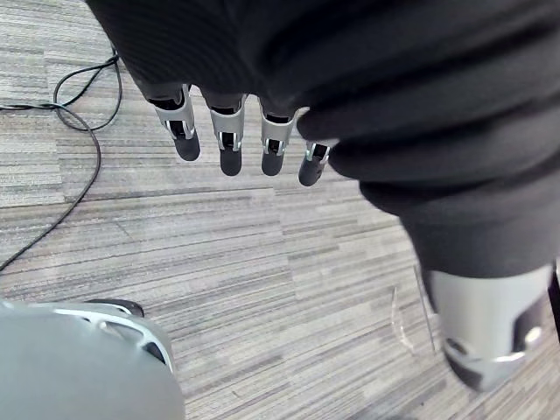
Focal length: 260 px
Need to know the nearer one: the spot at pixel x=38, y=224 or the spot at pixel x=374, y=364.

the spot at pixel x=38, y=224

